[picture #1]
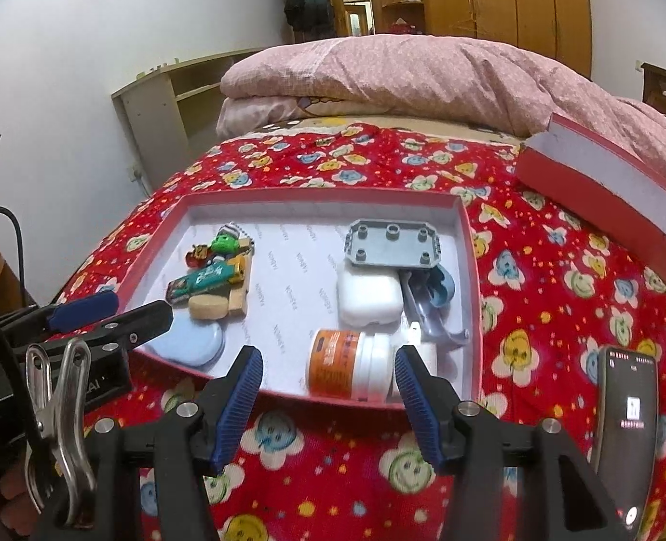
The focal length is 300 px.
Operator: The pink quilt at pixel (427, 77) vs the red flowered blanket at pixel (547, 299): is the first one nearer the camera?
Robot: nope
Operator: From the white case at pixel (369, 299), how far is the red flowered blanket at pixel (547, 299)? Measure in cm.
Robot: 14.8 centimeters
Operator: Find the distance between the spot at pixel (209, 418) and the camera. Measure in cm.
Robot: 7.2 centimeters
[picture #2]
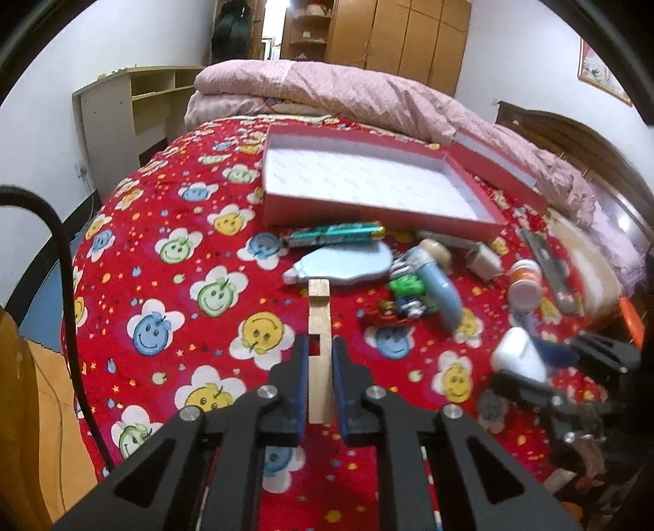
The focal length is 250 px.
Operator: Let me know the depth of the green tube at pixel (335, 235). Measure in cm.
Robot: 18.6 centimeters
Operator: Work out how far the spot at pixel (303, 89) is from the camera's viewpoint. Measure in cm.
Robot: 60.7 centimeters
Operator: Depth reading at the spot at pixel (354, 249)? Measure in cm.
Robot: 19.0 centimeters
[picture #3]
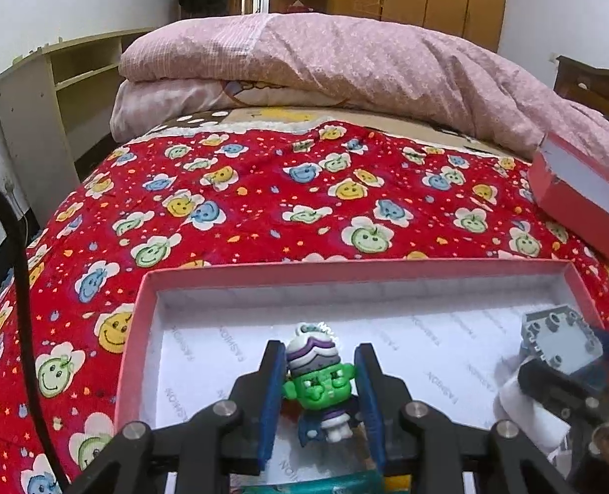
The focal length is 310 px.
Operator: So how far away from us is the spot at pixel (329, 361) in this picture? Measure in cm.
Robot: 10.7 centimeters
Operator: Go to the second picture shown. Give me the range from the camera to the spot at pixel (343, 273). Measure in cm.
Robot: 17.6 centimeters
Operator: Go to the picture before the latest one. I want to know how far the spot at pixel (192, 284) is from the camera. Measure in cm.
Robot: 16.3 centimeters
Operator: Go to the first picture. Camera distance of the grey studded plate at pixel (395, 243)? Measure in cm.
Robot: 21.5 centimeters
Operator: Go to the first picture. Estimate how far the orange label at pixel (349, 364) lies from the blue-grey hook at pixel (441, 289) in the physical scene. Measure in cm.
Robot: 8.8 centimeters
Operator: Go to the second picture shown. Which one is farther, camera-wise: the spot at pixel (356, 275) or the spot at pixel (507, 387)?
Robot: the spot at pixel (356, 275)
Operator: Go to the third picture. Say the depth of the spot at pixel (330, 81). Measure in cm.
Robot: 50.8 centimeters
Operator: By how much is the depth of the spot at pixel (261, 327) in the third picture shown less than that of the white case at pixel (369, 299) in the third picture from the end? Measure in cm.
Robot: 3.7 centimeters
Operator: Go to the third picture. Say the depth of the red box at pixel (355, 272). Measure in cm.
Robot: 15.2 centimeters
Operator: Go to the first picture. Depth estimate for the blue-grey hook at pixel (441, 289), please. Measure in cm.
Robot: 19.3 centimeters
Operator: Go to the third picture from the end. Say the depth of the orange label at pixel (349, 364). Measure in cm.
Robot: 14.6 centimeters
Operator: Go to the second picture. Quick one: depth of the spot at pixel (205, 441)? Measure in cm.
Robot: 6.2 centimeters
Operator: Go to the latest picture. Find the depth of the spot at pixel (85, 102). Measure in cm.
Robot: 114.0 centimeters
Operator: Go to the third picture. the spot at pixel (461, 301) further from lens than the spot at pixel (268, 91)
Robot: nope
